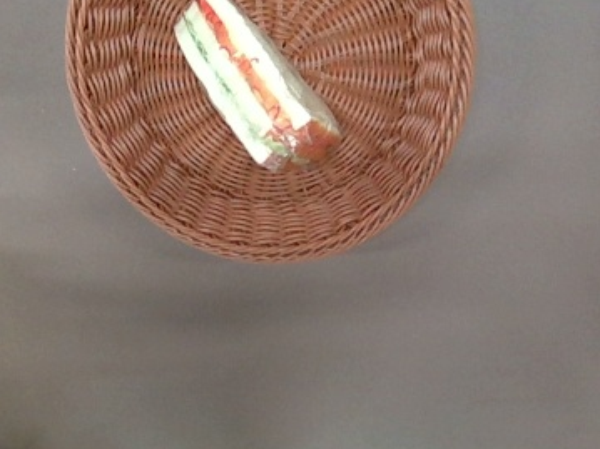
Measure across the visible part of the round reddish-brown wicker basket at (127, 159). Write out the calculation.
Actual size ≈ 29.1 cm
Opposite edges: (67, 75), (472, 75)
Size in the image = 472 - 67 = 405 px
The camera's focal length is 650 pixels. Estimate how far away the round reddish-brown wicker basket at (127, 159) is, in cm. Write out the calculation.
Depth = focal length × actual size / size in the image = 650 × 29.1 / 405 = 46.7 cm
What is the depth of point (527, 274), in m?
0.577
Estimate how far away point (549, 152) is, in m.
0.532
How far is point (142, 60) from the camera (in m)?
0.506
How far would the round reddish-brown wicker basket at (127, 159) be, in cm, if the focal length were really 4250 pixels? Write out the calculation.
Depth = focal length × actual size / size in the image = 4250 × 29.1 / 405 = 305.4 cm
